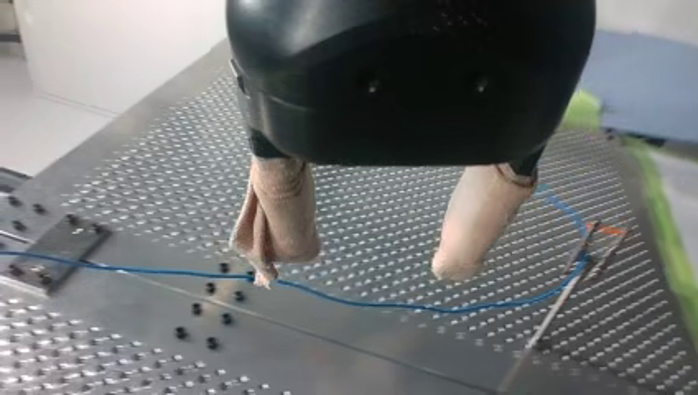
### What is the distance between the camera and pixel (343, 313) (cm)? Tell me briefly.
From the lens, pixel (343, 313) is about 51.4 cm away.

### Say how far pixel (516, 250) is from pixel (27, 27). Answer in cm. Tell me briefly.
The distance of pixel (516, 250) from pixel (27, 27) is about 185.1 cm.

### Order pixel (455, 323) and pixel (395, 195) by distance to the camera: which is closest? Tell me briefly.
In the comparison between pixel (455, 323) and pixel (395, 195), the closer to the camera is pixel (455, 323).

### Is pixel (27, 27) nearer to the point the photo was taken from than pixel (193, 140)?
No.

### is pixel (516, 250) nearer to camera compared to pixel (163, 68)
Yes.

